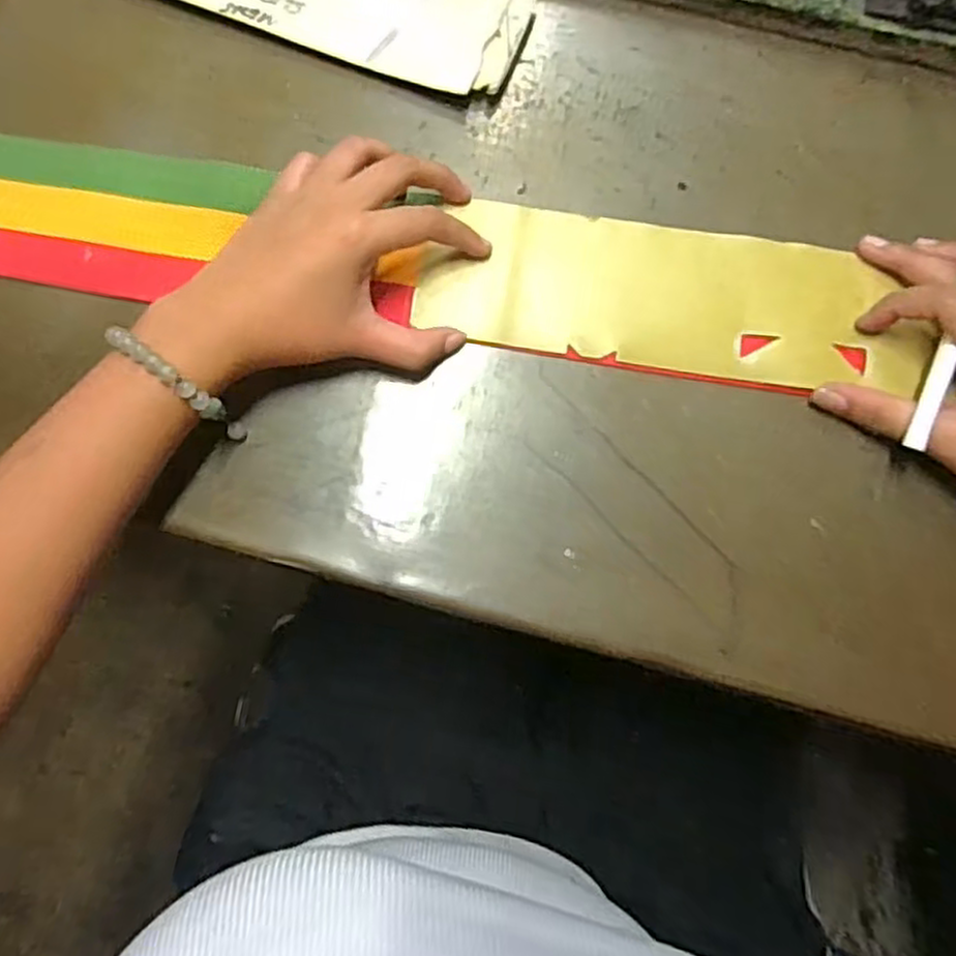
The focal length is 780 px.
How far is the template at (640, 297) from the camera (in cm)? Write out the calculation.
Endpoints: (415, 278), (931, 350)
True size ≈ 26.3 cm
Size in the image = √((931 − 415)² + (350 − 278)²) = 521 px
Distance = focal length × true size ÷ size in the image = 780 × 26.3 ÷ 521 = 39.4 cm
